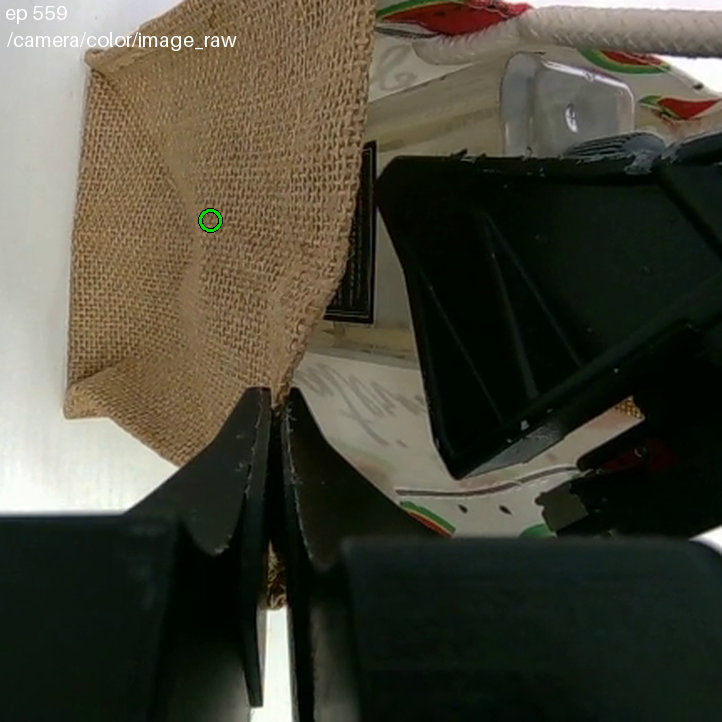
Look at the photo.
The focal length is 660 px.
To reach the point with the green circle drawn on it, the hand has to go left.
